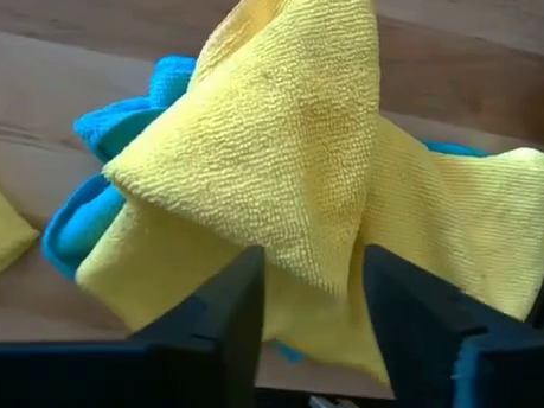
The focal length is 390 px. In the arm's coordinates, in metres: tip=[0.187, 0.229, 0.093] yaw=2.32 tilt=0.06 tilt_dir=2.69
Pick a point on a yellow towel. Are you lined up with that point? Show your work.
Yellow towel: at (272, 164)
Spot straight below the gripper: (306, 215)
Offset right in the image ≈ -0.013 m
Offset up in the image ≈ 0.019 m
Image right, in the arm's axes = (cos(yaw), sin(yaw)) = (cos(2.32), sin(2.32)) = (-0.681, 0.732)
Image up, in the arm's axes = (-sin(yaw), cos(yaw)) = (-0.732, -0.681)
Move = offset right × image right + offset up × image up = -0.013 × (-0.681, 0.732) + 0.019 × (-0.732, -0.681) = (-0.005, -0.022) m
Target = tip + move = (0.187, 0.229) + (-0.005, -0.022) = (0.182, 0.207) m
Length of the move = √((-0.005)² + (-0.022)²) = 0.023 m
Lined up (within 0.02 m)? 0.023 ≥ 0.02, so no
